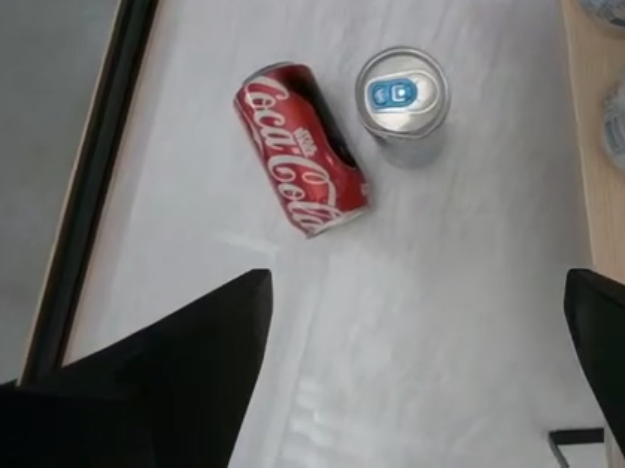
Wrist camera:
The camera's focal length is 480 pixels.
Plotting raw top-origin pixel (x, y) centers on a standard y-up chart, which point sits nearer the chart's top, the red Coca-Cola can at x=313, y=172 or the silver can at x=403, y=96? the red Coca-Cola can
If the photo is cropped starting at the upper edge, would the silver can at x=403, y=96 be removed before the red Coca-Cola can at x=313, y=172? yes
